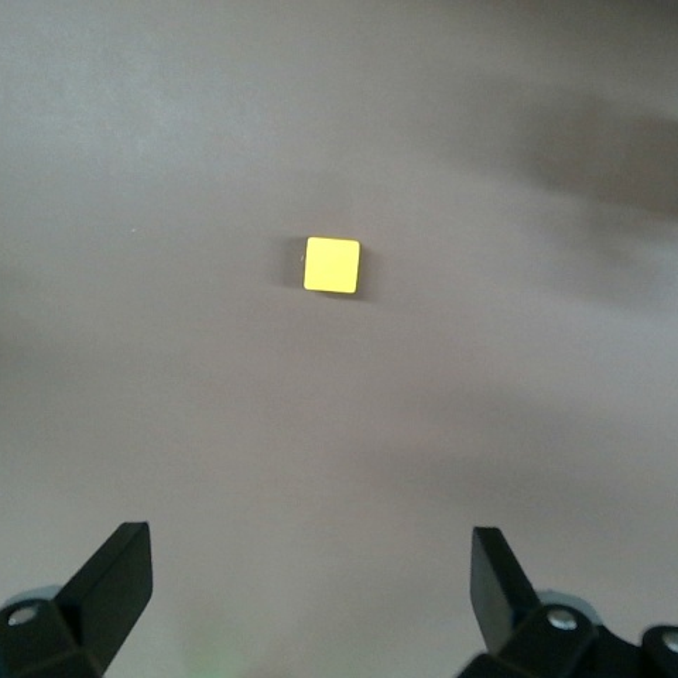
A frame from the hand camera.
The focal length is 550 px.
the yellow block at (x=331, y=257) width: 50 millimetres.
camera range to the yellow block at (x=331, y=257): 522 millimetres.
